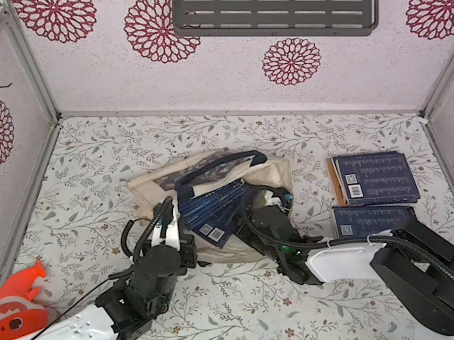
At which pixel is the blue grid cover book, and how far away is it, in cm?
(386, 177), 101.4 cm
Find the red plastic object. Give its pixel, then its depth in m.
(15, 315), 0.766 m
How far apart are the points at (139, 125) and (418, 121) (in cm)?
86.2
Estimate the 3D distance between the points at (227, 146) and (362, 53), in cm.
47.0
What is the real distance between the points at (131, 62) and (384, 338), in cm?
93.7
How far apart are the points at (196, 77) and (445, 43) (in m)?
0.71
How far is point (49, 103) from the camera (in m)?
1.21
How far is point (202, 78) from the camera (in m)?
1.18
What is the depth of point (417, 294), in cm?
49.0
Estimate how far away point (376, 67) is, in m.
1.16
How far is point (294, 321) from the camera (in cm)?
84.6
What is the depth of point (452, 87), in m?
1.16
